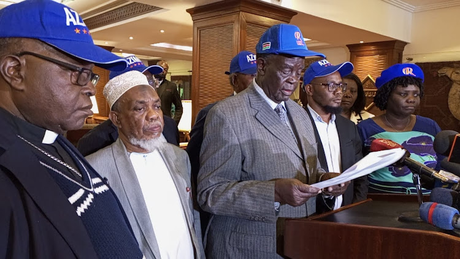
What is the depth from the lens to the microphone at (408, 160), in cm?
125.8
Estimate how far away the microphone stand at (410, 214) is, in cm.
119.5
